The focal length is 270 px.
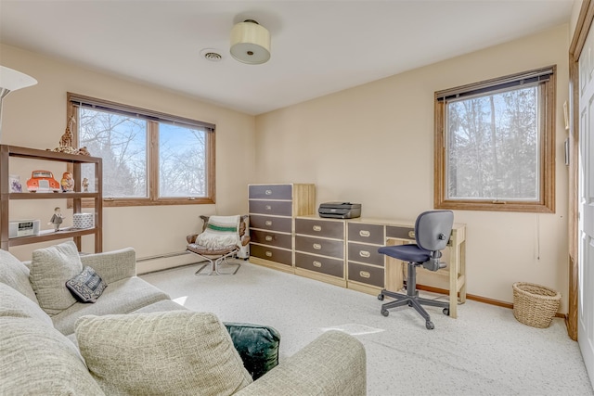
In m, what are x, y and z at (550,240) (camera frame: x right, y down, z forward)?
(2.25, 0.38, 2.40)

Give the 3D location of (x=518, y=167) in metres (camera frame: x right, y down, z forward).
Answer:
(2.13, -0.29, 2.60)

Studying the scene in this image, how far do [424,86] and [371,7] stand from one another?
1.33 metres

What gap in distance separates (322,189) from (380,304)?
186 cm

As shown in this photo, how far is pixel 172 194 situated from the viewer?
4020mm

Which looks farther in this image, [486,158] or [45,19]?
[486,158]

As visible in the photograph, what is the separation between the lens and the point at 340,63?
3.00m

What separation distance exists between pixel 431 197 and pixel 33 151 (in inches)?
149

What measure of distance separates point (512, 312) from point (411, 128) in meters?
2.10

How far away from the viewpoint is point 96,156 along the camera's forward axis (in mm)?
3344

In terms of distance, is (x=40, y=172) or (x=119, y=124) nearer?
(x=40, y=172)

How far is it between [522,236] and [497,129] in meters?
1.07

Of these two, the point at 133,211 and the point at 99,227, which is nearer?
the point at 99,227

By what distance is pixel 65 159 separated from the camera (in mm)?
2623

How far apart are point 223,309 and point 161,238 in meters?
1.77

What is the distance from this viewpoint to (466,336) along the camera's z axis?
212 cm

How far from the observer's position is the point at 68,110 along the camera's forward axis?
3.00 m

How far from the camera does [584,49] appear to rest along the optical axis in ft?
6.02

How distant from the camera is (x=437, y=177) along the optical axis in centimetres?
299

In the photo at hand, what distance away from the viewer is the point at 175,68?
10.1 feet

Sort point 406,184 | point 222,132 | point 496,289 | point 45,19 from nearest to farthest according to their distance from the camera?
point 45,19 → point 496,289 → point 406,184 → point 222,132

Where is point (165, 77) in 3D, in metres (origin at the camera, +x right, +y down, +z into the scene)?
(-1.62, -1.49, 3.34)

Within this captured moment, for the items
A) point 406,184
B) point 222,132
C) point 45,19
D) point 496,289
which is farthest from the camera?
point 222,132
